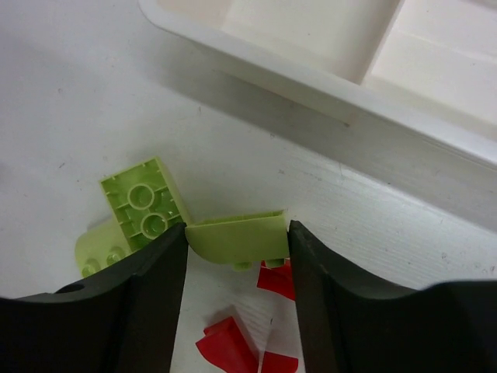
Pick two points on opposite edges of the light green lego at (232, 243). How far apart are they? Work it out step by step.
Actual size: about 4.4 cm
Opposite edges: (193, 249), (287, 237)
Apparent size = sqrt((287 - 193)^2 + (249 - 237)^2) = 95 px
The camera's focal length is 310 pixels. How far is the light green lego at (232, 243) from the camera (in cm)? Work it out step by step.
Depth = focal length * actual size / apparent size = 310 * 4.4 / 95 = 14.4 cm
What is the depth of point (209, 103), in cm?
17.2
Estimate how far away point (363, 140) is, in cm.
16.0
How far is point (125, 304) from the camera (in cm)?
7.4
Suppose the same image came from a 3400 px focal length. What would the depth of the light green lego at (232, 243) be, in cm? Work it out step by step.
Depth = focal length * actual size / apparent size = 3400 * 4.4 / 95 = 157.5 cm
